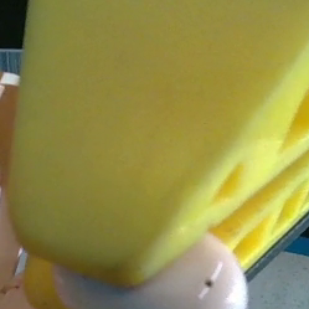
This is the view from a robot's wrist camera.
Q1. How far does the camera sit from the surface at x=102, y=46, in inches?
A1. 1.8 in

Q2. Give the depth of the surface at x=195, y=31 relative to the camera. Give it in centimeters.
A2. 4.3 cm

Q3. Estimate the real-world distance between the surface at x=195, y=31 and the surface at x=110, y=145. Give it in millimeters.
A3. 12 mm

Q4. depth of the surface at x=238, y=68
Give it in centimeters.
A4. 4.2 cm

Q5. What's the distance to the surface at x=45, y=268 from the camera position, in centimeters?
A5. 5.3 cm

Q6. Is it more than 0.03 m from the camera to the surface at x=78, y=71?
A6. yep

